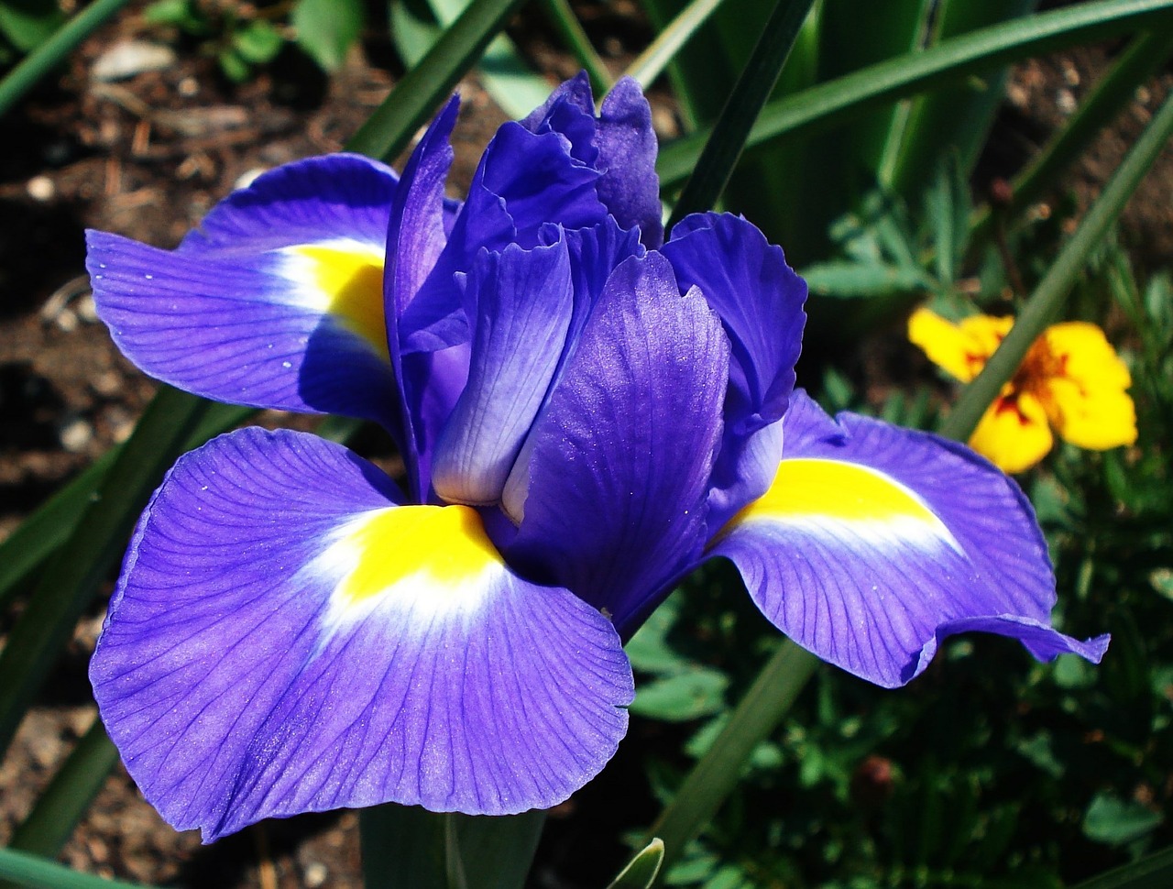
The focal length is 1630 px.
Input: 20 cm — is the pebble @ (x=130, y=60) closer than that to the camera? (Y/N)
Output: N
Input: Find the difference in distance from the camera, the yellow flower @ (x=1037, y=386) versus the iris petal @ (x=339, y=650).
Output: The depth gap between the iris petal @ (x=339, y=650) and the farther yellow flower @ (x=1037, y=386) is 10.4 cm.
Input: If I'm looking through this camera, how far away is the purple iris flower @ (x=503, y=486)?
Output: From the lens, the purple iris flower @ (x=503, y=486) is about 15.9 cm away.
